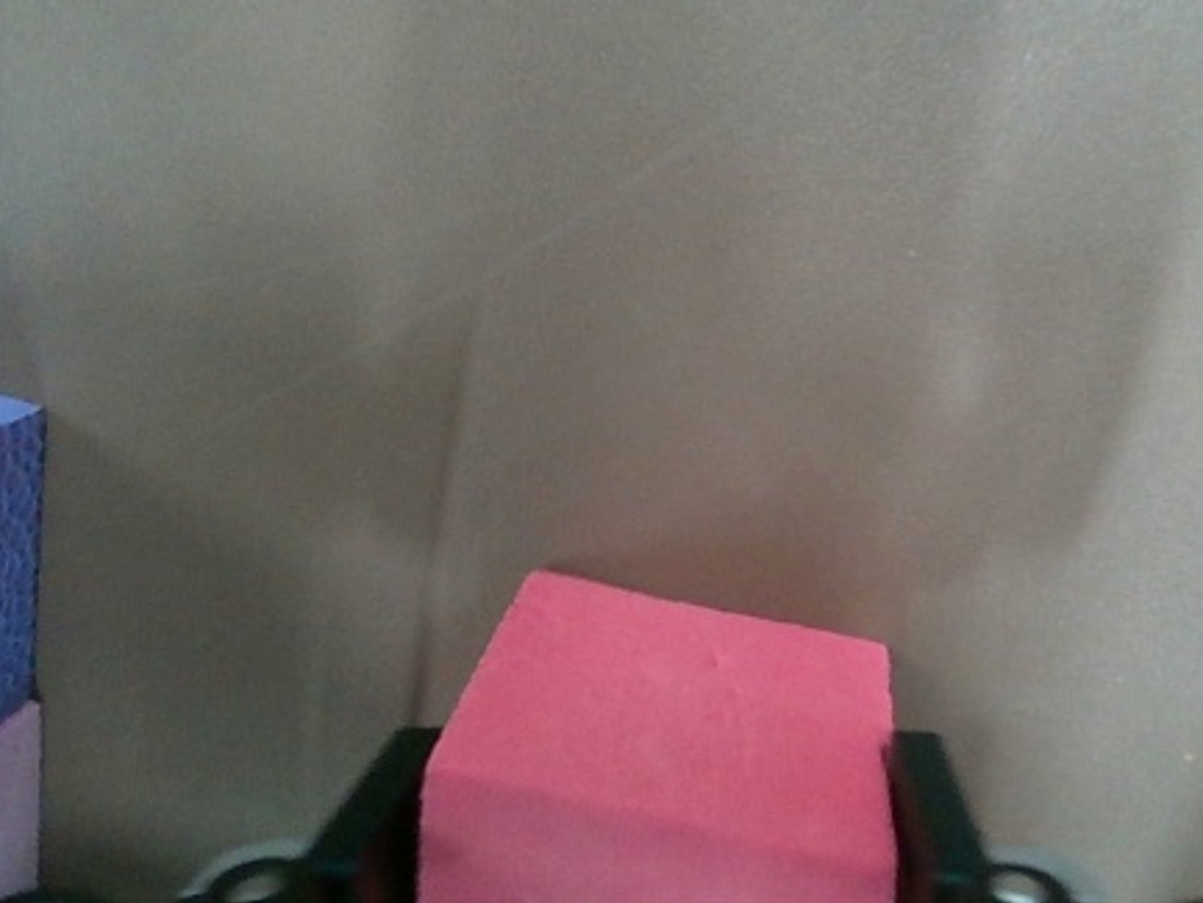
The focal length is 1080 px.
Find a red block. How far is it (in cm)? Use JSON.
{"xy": [659, 859], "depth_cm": 12.8}
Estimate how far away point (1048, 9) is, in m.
0.151
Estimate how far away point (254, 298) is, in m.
0.173
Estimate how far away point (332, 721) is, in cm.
19.6
